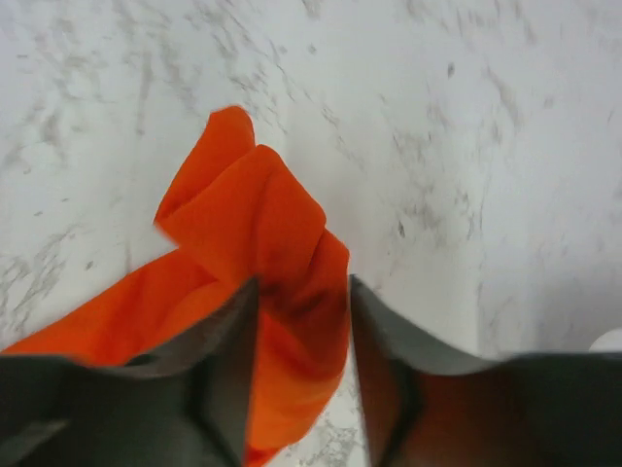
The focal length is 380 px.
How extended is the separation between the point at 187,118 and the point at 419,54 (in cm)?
23.7

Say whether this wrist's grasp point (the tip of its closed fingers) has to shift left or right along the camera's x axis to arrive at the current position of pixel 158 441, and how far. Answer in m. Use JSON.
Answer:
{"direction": "left", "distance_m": 0.020}

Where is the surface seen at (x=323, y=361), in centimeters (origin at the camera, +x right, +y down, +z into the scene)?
(0.6, 5.4, 16.1)

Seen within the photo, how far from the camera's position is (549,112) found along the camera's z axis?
393 mm

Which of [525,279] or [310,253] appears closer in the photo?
[310,253]

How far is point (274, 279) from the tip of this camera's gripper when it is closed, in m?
0.015

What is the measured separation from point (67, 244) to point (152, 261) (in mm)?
69

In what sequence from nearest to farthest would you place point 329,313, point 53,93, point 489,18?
point 329,313
point 53,93
point 489,18

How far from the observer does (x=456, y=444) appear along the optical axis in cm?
4.9

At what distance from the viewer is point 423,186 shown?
0.360 metres

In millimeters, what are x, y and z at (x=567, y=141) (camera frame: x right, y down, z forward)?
(268, -97, 391)

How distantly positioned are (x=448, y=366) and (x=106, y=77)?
1.224 feet

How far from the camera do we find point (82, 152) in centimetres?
32.1

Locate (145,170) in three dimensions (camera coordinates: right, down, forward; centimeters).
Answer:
(-14.1, -5.5, 32.6)

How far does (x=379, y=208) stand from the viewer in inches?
13.80

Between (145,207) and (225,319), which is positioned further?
(145,207)

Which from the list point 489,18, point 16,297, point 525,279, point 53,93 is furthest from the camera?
point 489,18

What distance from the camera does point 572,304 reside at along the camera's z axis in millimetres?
364

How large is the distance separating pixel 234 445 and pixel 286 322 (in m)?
0.068

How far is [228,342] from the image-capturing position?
8.6 centimetres

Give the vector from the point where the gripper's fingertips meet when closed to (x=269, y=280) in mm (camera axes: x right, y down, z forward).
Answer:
(-14, -2, 8)

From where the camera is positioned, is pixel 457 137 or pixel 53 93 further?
pixel 457 137

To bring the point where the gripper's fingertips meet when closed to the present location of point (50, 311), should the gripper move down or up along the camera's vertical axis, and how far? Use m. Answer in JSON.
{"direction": "down", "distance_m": 0.041}

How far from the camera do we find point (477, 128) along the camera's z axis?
37.8cm

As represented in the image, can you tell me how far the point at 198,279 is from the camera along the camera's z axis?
12.16 inches

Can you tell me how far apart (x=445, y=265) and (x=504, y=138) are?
0.481 ft
